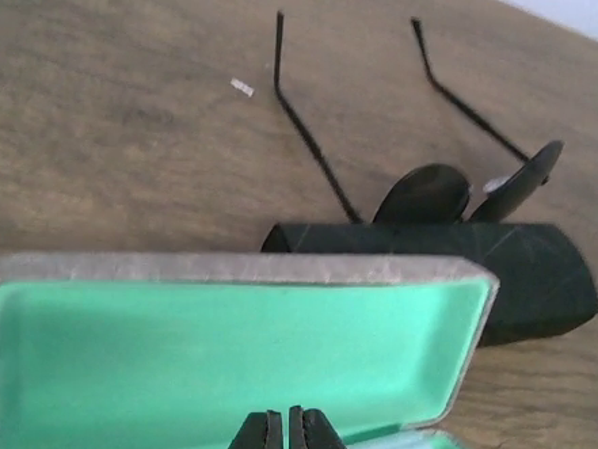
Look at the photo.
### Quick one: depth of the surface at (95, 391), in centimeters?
Its depth is about 15.2cm.

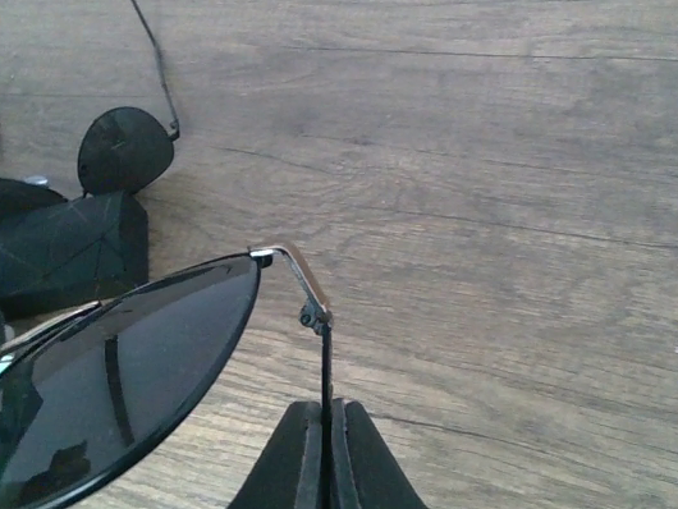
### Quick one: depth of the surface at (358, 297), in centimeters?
Its depth is about 26.8cm.

